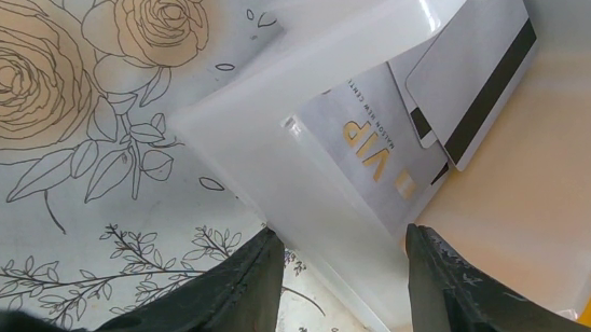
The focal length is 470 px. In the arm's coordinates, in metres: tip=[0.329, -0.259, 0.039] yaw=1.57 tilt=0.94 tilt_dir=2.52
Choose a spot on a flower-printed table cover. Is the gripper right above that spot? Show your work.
Flower-printed table cover: at (80, 21)
Spot straight below the gripper: (347, 237)
Offset right in the picture ≈ -0.067 m
Offset up in the picture ≈ 0.064 m
Picture right, in the arm's axes = (cos(yaw), sin(yaw)) = (cos(1.57), sin(1.57)) = (0.001, 1.000)
Picture up, in the arm's axes = (-sin(yaw), cos(yaw)) = (-1.000, 0.001)
Move = offset right · picture right + offset up · picture up = -0.067 · (0.001, 1.000) + 0.064 · (-1.000, 0.001) = (-0.064, -0.067) m
New position = tip + move = (0.329, -0.259) + (-0.064, -0.067) = (0.265, -0.326) m
Length of the move = √((-0.064)² + (-0.067)²) = 0.093 m
Lined up (within 0.02 m)? 0.093 ≥ 0.02, so no
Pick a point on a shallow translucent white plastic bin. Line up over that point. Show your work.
Shallow translucent white plastic bin: at (531, 212)
Spot straight below the gripper: (347, 237)
Offset right in the picture ≈ 0.074 m
Offset up in the picture ≈ 0.002 m
Picture right, in the arm's axes = (cos(yaw), sin(yaw)) = (cos(1.57), sin(1.57)) = (0.001, 1.000)
Picture up, in the arm's axes = (-sin(yaw), cos(yaw)) = (-1.000, 0.001)
Move = offset right · picture right + offset up · picture up = 0.074 · (0.001, 1.000) + 0.002 · (-1.000, 0.001) = (-0.002, 0.074) m
New position = tip + move = (0.329, -0.259) + (-0.002, 0.074) = (0.327, -0.185) m
Length of the move = √((-0.002)² + 0.074²) = 0.074 m
Already lined up (within 0.02 m)? 0.074 ≥ 0.02, so no
